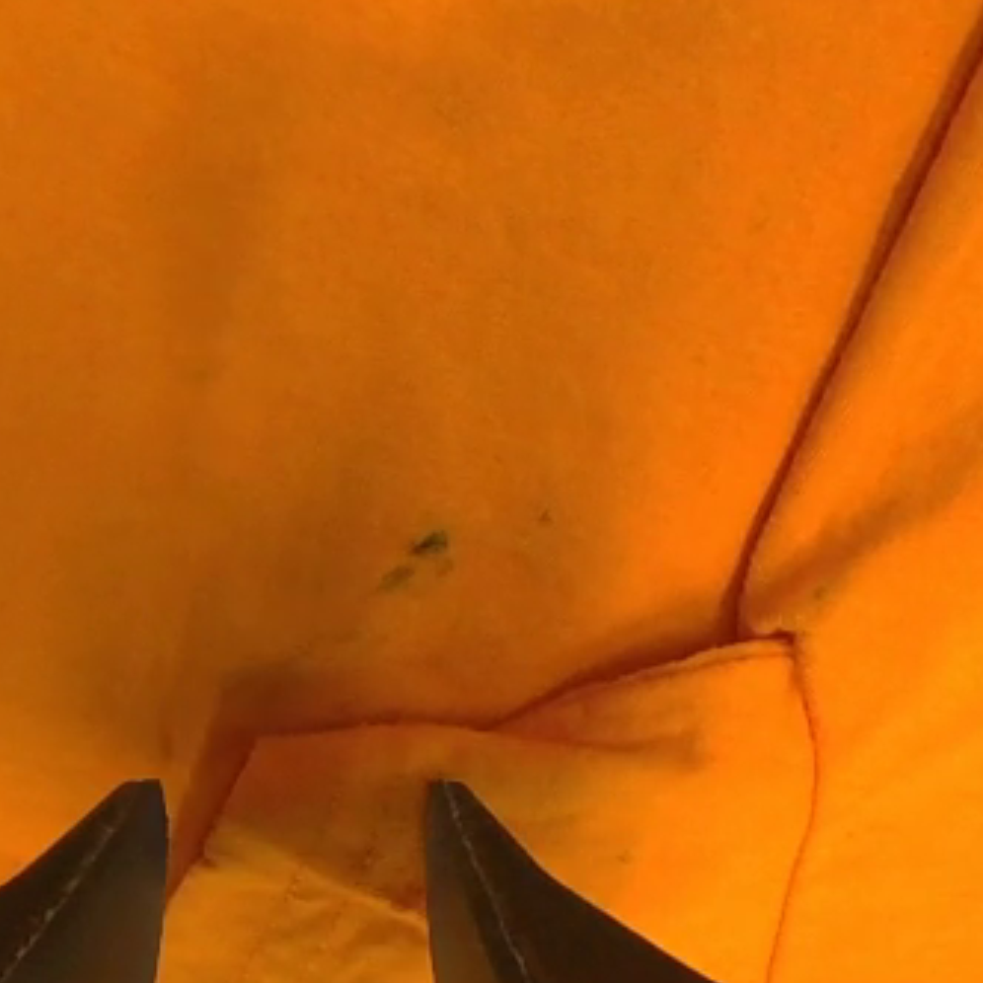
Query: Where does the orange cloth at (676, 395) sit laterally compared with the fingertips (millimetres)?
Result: 45 mm right
